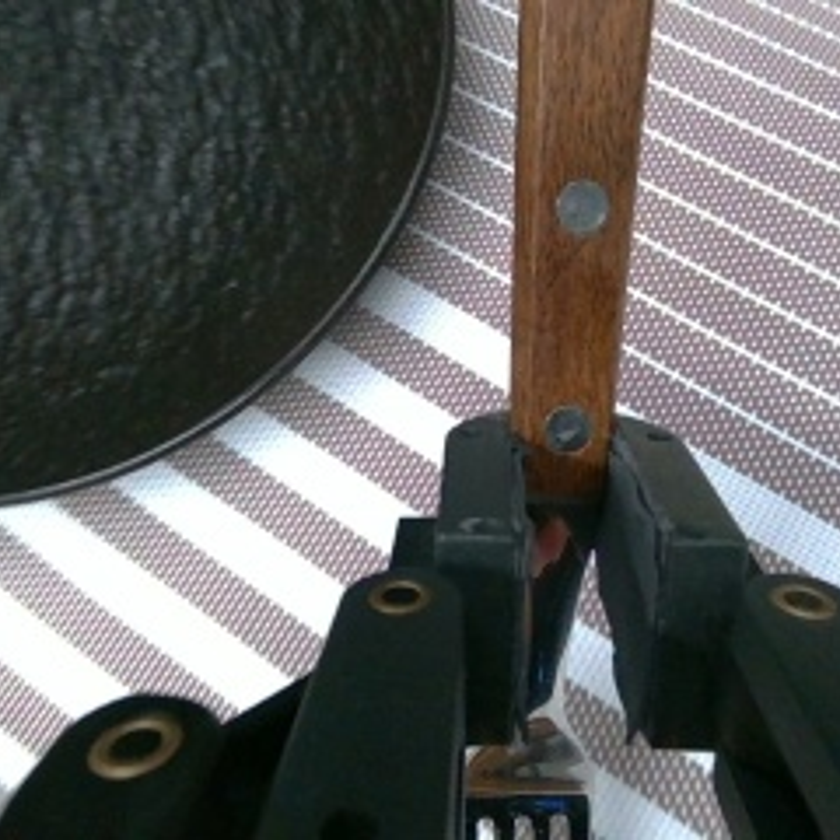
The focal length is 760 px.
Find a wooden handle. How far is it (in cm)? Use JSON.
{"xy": [600, 99], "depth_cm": 7.6}
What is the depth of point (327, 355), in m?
0.185
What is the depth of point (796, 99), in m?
0.189
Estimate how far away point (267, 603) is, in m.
0.171
